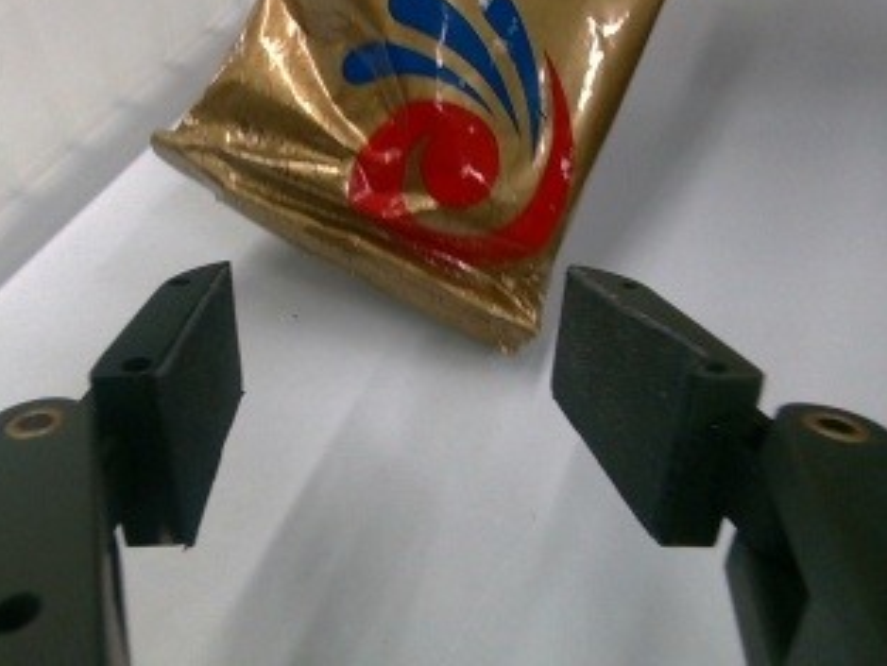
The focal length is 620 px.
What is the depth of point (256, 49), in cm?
13.4
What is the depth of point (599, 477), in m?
0.134
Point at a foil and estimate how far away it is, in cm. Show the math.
Pixel: (395, 123)
Opposite edges: (242, 40), (587, 169)
Span in pixels = √((587 - 242)² + (169 - 40)²) = 368 px
True span ≈ 8.1 cm
Distance = focal length × true span / span in pixels = 620 × 8.1 / 368 = 13.6 cm
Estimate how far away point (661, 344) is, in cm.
8.1
